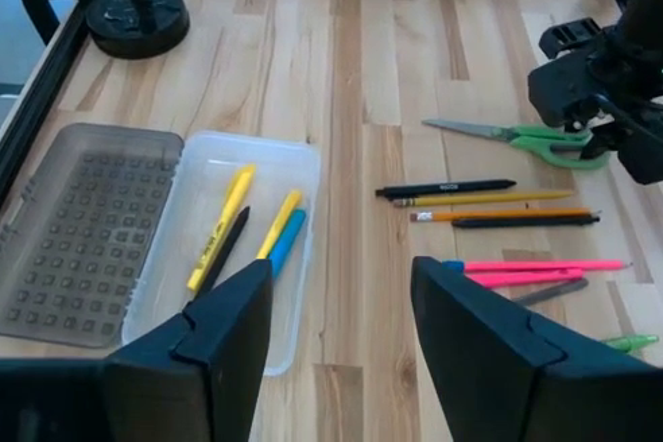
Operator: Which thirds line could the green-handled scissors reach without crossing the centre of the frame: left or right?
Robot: Right.
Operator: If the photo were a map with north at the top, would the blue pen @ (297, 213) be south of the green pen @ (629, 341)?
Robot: No.
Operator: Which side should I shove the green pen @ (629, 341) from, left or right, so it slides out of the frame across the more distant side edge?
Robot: Right.
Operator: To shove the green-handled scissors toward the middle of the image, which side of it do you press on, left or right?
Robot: Right.
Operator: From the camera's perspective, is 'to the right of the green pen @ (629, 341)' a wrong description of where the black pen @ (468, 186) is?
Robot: Yes.
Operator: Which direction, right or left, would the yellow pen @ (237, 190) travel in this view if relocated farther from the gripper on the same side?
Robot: Left.
